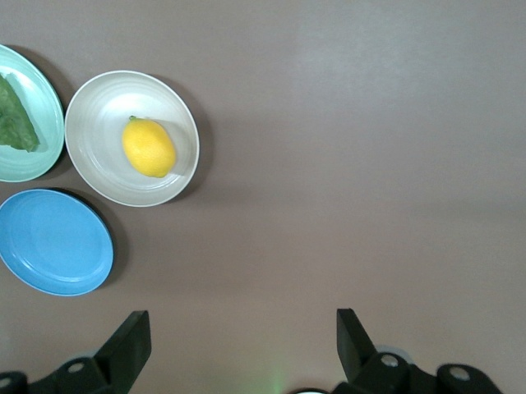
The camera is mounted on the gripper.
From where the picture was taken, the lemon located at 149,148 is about 0.423 metres away.
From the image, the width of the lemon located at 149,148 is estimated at 0.076 metres.
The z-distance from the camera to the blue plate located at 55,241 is 0.537 metres.
